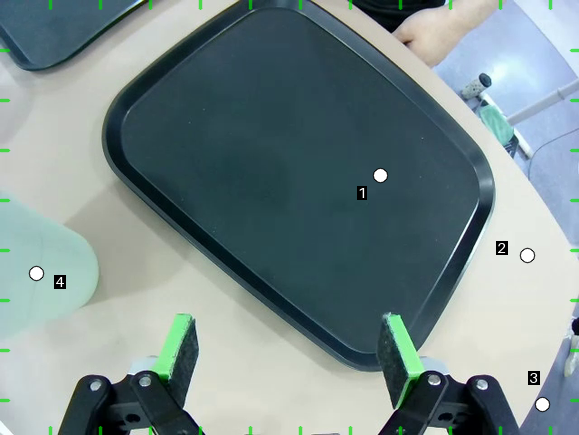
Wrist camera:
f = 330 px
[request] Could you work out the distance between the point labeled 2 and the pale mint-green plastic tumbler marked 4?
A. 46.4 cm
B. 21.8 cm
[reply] A
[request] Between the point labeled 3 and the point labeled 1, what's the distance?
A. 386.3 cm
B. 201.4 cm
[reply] B
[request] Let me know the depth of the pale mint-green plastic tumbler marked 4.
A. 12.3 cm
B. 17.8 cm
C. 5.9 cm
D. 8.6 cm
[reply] A
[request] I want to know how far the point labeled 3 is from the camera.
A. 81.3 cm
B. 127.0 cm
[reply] B
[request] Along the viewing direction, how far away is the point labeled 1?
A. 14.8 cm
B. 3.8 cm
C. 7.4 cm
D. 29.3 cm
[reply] D
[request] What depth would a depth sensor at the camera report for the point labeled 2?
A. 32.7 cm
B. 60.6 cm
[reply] A
